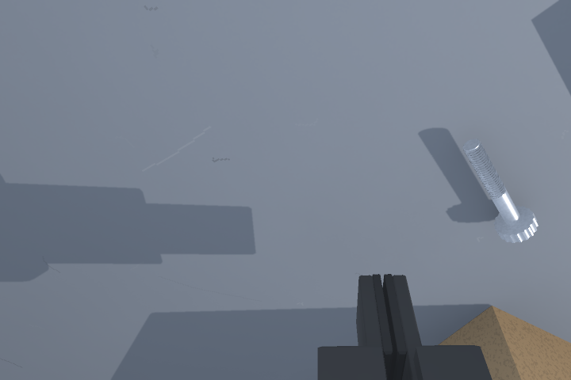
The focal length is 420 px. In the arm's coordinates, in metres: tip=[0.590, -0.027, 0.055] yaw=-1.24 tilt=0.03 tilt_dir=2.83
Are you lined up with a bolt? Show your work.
Bolt: pixel (511, 218)
Spot straight below the gripper: (371, 233)
Offset right in the picture ≈ 0.041 m
Offset up in the picture ≈ 0.014 m
Picture right, in the arm's axes = (cos(yaw), sin(yaw)) = (cos(-1.24), sin(-1.24)) = (0.325, -0.946)
Picture up, in the arm's axes = (-sin(yaw), cos(yaw)) = (0.946, 0.325)
Move = offset right × picture right + offset up × picture up = 0.041 × (0.325, -0.946) + 0.014 × (0.946, 0.325) = (0.027, -0.034) m
Goal = tip + move = (0.590, -0.027) + (0.027, -0.034) = (0.617, -0.061) m
Distance to move = √(0.027² + (-0.034)²) = 0.043 m
Lined up (within 0.02 m)? 0.043 ≥ 0.02, so no
